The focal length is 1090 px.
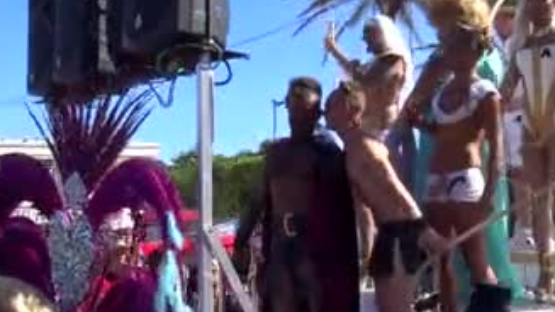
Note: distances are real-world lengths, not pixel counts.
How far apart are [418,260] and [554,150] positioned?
147 cm

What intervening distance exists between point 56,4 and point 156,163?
5.67 feet

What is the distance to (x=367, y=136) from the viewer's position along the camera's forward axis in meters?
4.70

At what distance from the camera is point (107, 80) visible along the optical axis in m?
4.43

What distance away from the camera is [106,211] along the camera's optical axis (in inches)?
126

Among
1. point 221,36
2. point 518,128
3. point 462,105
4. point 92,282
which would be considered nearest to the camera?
point 92,282

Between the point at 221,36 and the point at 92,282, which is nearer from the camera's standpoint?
the point at 92,282

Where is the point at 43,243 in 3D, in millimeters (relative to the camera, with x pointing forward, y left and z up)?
(3242, 690, -258)

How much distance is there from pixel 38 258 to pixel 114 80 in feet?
4.47

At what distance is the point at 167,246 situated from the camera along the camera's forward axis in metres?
3.18

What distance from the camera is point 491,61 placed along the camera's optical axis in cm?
690

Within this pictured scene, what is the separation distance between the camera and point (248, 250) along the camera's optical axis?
199 inches

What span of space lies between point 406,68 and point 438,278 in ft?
3.53

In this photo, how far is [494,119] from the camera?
4.93m

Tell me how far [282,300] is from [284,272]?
128mm

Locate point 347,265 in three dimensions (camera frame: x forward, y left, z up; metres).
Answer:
(4.72, -0.30, -0.48)

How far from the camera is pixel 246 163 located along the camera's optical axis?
99.2 ft

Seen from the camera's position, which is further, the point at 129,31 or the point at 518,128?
the point at 518,128

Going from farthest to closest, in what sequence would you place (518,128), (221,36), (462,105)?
(518,128)
(462,105)
(221,36)

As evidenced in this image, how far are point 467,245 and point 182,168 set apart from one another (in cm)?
2810

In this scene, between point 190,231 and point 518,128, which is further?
point 518,128

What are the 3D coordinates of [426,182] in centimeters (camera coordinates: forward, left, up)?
(514, -71, -13)

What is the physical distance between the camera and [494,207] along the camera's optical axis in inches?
199
